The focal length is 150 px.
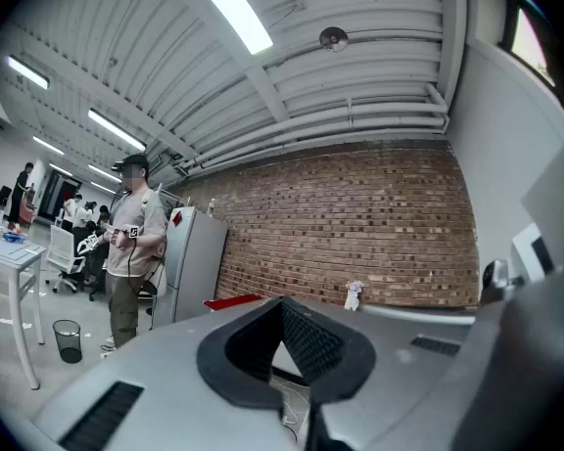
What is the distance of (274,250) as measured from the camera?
153.8 cm

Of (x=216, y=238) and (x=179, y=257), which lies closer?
(x=179, y=257)

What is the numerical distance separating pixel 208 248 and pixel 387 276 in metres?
1.782

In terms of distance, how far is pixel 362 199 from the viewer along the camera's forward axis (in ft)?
4.291

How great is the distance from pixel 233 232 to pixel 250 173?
0.885 meters

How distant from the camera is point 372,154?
4.528ft

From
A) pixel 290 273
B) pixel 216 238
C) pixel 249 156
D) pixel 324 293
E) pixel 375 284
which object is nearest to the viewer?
pixel 375 284

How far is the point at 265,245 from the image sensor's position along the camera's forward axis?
5.255 ft

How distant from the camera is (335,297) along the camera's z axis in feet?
3.824

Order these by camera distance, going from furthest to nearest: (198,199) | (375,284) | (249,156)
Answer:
(198,199)
(249,156)
(375,284)

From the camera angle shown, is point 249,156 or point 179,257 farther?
point 249,156

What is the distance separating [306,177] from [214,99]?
1.590 metres

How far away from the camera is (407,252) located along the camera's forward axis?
3.342ft

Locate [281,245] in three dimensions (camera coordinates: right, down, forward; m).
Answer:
(-0.004, 0.203, 1.524)

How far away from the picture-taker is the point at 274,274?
1.459m

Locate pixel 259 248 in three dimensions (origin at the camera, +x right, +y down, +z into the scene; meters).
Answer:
(-0.244, 0.262, 1.622)

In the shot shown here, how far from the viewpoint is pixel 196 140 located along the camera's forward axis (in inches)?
86.76

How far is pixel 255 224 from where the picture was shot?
1.745 m

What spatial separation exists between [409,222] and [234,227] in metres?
1.908

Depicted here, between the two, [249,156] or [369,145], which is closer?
[369,145]

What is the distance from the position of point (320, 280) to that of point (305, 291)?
0.579 feet

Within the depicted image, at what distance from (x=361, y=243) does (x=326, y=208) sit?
1.528ft

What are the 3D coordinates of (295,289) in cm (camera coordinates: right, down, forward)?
(12.7, 60.0, 133.2)
